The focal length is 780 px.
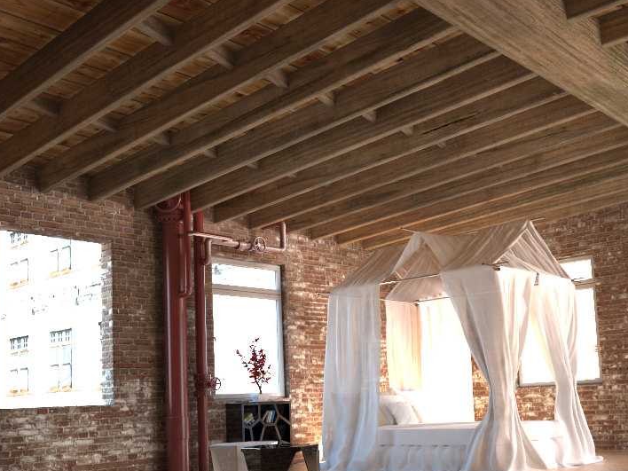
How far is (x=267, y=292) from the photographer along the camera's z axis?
34.2 feet

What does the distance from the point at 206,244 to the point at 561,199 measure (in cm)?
478

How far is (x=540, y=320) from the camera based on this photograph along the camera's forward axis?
9256mm

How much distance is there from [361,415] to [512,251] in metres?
2.56

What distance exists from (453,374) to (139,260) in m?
4.23

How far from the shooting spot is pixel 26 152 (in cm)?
720

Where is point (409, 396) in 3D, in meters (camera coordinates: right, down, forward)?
(1.23, 2.05, 9.84)

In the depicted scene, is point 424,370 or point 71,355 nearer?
point 424,370

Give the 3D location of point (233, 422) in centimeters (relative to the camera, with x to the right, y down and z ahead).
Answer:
(-97, 227, 932)

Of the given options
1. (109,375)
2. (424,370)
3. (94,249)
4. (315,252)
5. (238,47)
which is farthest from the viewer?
(94,249)

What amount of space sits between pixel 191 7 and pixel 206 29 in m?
0.18

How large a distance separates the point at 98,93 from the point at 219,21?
4.95 ft

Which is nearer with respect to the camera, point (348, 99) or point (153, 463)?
point (348, 99)

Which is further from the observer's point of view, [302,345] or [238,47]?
[302,345]

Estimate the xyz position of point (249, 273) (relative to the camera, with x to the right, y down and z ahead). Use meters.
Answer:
(-0.84, 0.50, 10.28)

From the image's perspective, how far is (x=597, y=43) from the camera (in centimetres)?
602

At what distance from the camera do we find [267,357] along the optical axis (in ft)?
33.6

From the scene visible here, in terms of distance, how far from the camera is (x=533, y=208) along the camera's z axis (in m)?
10.8

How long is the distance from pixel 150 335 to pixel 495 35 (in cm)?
531

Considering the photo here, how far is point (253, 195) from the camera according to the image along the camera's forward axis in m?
9.43

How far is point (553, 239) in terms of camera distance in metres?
11.2

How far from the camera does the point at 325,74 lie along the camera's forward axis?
637cm

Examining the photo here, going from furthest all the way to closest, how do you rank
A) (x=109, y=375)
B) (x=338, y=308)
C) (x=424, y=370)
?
(x=424, y=370) > (x=338, y=308) > (x=109, y=375)
